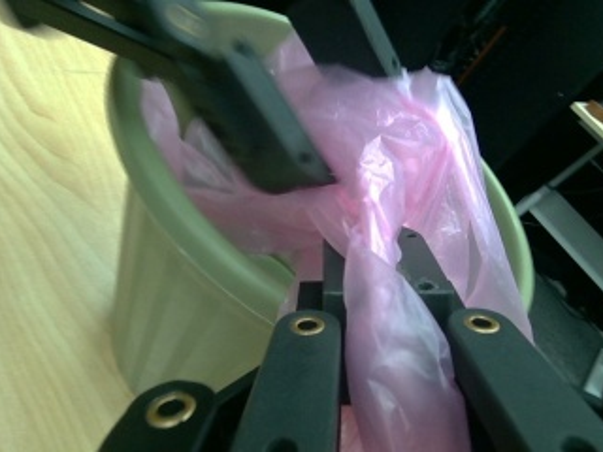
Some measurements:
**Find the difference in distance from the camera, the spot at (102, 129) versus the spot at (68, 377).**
~135 mm

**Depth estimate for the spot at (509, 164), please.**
~1620 mm

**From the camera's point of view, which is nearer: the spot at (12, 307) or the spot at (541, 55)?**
the spot at (12, 307)

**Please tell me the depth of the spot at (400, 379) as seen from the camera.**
~64 mm

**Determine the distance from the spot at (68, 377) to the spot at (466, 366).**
~271 mm

